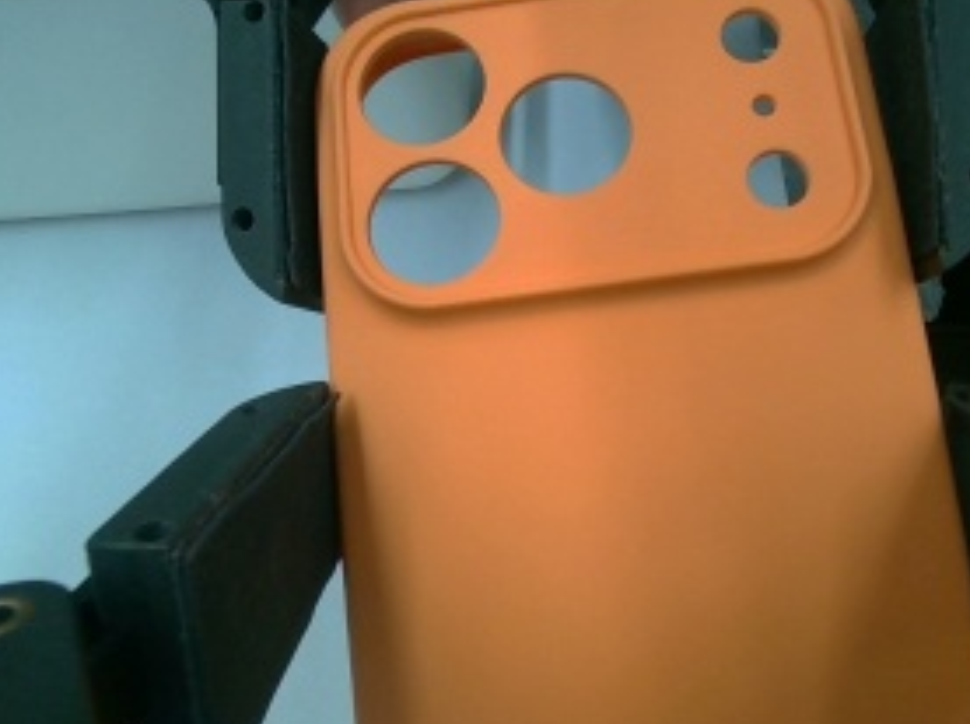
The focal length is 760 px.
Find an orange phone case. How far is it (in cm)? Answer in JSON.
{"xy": [663, 603], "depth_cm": 8.2}
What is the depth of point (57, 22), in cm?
20.1
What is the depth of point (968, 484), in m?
0.081
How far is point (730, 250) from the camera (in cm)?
8.8
